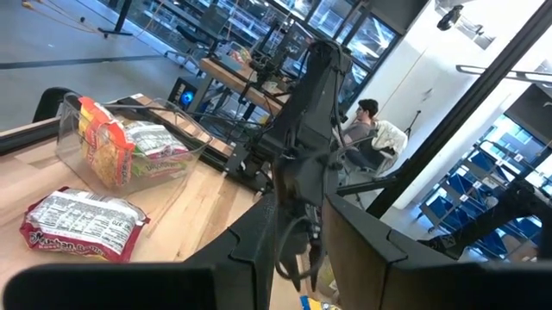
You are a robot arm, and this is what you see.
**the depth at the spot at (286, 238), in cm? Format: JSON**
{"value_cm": 38.8}

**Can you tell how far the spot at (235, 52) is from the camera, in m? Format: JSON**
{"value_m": 2.156}

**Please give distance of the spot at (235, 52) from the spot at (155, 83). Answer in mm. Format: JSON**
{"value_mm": 1556}

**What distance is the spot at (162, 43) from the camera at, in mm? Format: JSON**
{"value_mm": 3977}

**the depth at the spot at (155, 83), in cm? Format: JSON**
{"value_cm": 325.6}

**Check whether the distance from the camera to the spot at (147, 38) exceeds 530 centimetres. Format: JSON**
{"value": false}

